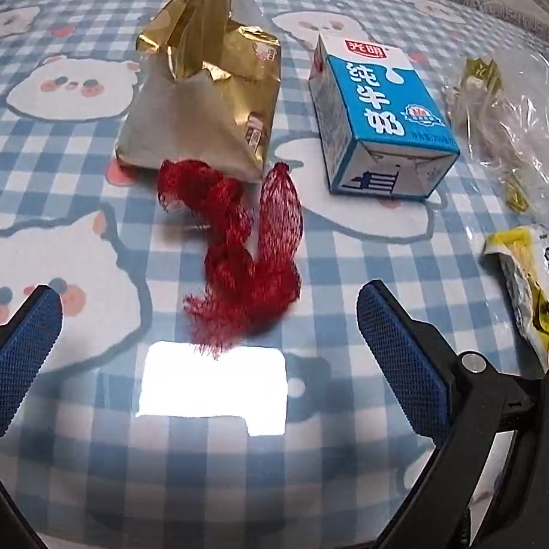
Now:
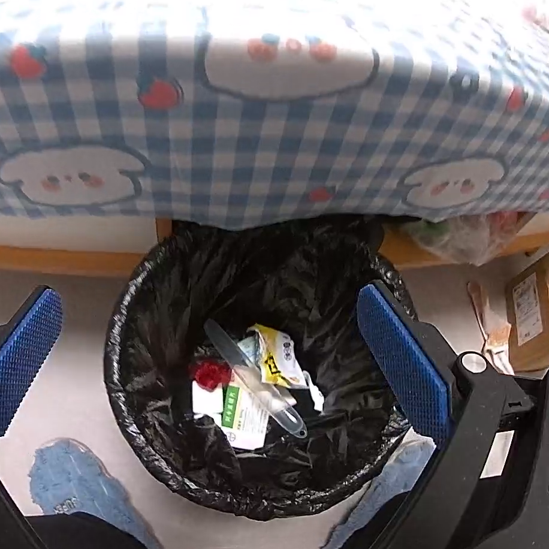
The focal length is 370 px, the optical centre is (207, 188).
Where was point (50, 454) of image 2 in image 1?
out of view
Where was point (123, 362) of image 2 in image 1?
out of view
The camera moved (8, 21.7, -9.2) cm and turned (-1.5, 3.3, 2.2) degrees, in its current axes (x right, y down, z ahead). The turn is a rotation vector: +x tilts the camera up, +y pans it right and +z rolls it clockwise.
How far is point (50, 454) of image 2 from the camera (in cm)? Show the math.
Match in image 1: out of view, so can't triangulate
Depth ≈ 37.1 cm
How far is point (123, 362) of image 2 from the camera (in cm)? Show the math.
Match in image 1: out of view, so can't triangulate
Depth ≈ 27.6 cm
